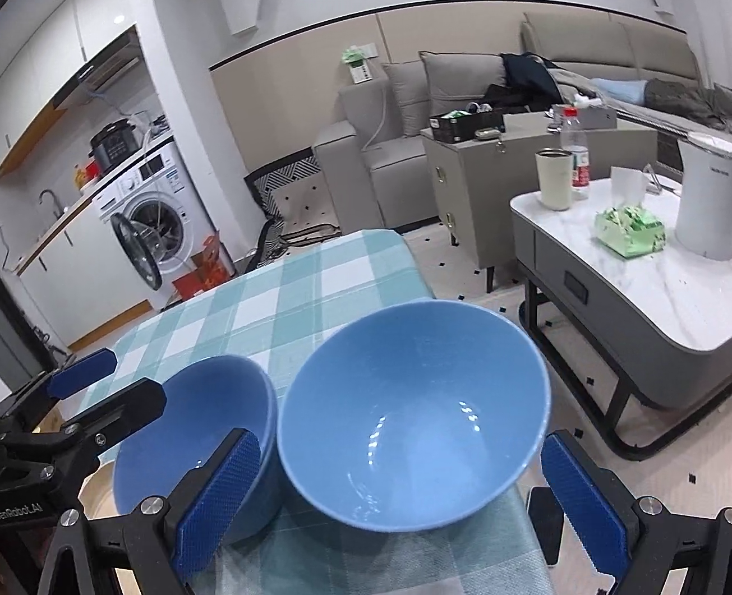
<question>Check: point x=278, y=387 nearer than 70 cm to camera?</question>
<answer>Yes</answer>
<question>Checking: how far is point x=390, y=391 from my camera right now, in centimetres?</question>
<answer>About 26.3 cm from the camera.</answer>
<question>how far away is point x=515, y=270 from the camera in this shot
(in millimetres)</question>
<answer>1111 mm.</answer>
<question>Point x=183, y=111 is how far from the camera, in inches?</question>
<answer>Close to 51.9 in.</answer>
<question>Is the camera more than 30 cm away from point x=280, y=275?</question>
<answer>Yes</answer>
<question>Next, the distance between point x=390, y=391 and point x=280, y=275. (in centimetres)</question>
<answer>About 37.7 cm.</answer>
